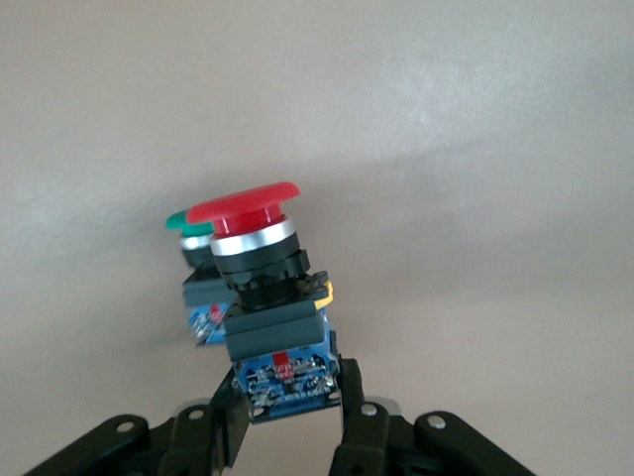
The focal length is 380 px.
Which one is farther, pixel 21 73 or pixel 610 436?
pixel 610 436

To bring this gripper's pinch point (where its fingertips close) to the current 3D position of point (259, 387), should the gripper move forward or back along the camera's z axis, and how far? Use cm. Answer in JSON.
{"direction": "back", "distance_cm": 3.3}

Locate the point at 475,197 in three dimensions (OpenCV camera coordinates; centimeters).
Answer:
(9.2, -2.5, 22.5)

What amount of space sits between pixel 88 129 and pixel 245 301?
6.94 inches

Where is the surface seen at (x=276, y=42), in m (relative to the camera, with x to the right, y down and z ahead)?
(-0.024, -0.111, 0.213)

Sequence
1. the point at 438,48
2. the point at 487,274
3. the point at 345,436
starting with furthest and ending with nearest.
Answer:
the point at 487,274 > the point at 438,48 > the point at 345,436

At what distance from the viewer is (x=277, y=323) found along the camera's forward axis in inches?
4.94

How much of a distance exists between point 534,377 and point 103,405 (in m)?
0.296

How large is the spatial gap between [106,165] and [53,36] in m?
0.077

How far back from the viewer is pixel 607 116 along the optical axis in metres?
0.210

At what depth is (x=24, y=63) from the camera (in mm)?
225

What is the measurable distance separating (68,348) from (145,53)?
0.202 metres

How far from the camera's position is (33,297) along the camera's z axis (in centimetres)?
25.7

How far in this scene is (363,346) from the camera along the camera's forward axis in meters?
0.249

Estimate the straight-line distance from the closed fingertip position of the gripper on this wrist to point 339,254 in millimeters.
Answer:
92

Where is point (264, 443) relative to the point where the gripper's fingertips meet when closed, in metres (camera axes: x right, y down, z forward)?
(-0.028, 0.085, 0.106)

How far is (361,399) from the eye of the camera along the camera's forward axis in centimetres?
12.6

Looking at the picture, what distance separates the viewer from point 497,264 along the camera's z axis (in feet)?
0.762

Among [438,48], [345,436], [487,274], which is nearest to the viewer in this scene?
[345,436]

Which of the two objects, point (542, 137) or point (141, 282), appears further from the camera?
point (141, 282)

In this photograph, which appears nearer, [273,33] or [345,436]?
[345,436]

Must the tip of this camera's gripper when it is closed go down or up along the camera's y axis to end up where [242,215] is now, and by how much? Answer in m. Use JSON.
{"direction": "up", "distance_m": 0.067}

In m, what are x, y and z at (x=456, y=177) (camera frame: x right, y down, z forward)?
(0.080, -0.036, 0.223)

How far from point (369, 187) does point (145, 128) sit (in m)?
0.139

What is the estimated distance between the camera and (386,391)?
25.5 cm

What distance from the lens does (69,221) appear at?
244 millimetres

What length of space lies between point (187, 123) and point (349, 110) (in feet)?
0.313
